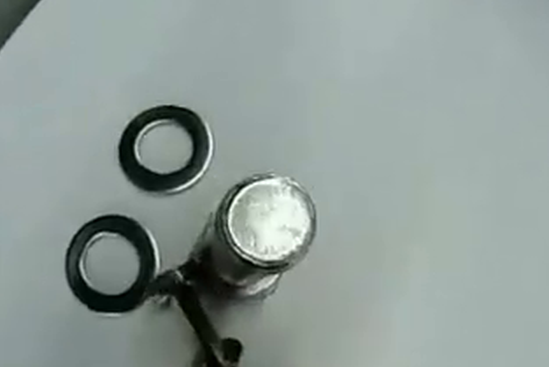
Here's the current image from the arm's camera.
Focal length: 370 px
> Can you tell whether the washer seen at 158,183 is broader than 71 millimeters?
Nope
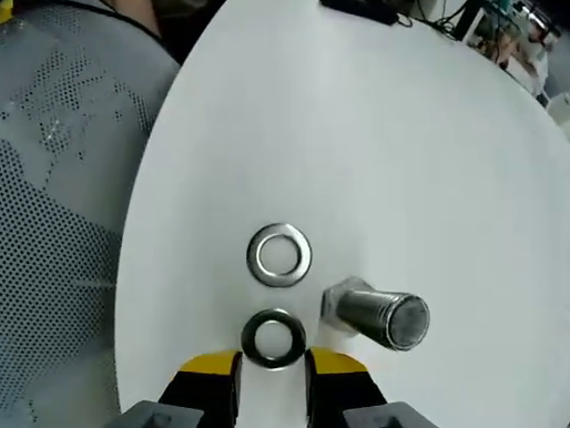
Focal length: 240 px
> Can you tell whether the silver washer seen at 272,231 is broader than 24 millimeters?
Yep
